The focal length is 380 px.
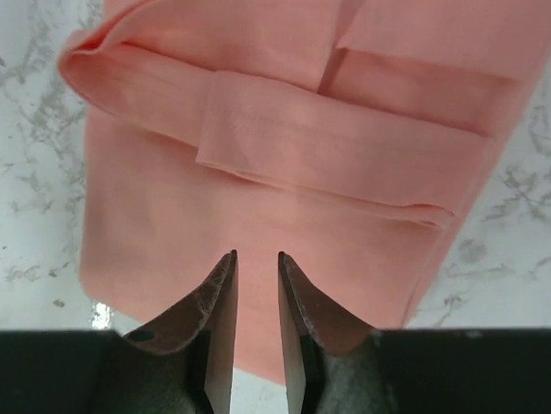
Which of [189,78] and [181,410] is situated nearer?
[181,410]

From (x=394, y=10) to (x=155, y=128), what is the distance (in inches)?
5.18

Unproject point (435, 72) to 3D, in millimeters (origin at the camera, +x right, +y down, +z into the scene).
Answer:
(74, -62, 177)

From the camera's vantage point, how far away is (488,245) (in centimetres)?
19.3

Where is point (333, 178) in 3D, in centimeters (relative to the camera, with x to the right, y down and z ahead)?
(2.9, -1.4, 19.2)

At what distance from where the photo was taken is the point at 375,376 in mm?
34

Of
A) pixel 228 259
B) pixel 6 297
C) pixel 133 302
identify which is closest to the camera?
pixel 228 259

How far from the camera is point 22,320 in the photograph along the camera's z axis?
29.6 cm

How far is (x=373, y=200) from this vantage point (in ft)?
0.620

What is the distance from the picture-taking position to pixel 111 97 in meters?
0.199

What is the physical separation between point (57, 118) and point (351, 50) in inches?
7.21

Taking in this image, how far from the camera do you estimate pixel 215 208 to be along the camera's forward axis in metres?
0.214

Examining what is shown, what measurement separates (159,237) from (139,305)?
5.4cm

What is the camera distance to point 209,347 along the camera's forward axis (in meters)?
0.068

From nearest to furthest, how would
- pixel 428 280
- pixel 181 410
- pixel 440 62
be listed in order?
1. pixel 181 410
2. pixel 440 62
3. pixel 428 280

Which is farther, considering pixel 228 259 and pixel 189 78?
pixel 189 78

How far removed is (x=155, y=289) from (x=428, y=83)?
0.194 meters

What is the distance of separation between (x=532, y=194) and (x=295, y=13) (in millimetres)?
139

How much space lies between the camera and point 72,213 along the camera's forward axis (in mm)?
251

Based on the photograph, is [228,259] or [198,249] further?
[198,249]

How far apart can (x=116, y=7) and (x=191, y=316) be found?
0.189 metres

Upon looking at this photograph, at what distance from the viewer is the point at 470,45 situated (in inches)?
6.67

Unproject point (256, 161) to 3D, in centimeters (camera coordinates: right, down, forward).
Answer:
(-1.0, -2.4, 19.7)
